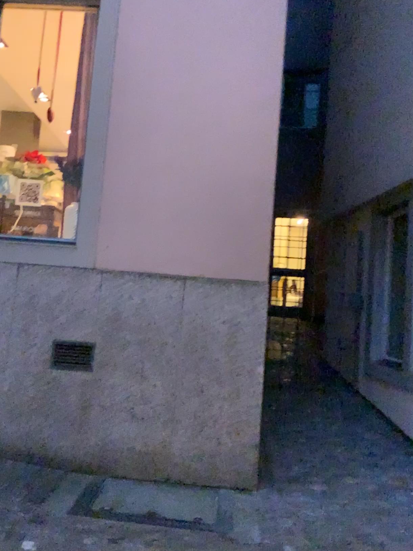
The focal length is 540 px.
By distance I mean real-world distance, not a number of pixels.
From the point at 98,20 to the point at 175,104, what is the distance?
0.92 m

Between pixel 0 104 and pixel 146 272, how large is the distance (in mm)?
1974

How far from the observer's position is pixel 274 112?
156 inches

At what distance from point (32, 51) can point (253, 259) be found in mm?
2632

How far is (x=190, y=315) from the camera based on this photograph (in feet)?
12.6

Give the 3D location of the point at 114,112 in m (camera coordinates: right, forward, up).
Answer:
(-0.70, 4.00, 1.24)

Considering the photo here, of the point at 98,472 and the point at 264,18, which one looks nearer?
the point at 98,472

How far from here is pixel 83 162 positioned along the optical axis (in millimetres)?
4011

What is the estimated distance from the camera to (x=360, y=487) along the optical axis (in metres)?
3.76

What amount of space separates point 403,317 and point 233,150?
220cm

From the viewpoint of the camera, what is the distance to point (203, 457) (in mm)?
3730

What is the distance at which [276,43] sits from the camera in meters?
4.02

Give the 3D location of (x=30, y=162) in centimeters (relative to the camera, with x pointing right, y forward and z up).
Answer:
(-140, 422, 89)

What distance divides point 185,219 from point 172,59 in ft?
4.07

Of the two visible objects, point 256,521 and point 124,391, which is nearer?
point 256,521

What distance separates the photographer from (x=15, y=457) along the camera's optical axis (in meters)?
3.77

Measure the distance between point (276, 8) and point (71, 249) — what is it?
2.43 meters

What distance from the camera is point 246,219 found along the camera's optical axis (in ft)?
12.8

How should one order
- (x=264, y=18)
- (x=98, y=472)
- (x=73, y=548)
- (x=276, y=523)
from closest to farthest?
(x=73, y=548) < (x=276, y=523) < (x=98, y=472) < (x=264, y=18)

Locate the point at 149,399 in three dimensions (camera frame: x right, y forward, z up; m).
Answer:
(-0.40, 3.79, -0.86)

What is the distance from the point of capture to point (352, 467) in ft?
13.4

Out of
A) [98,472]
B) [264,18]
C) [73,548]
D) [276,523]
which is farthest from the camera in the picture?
[264,18]
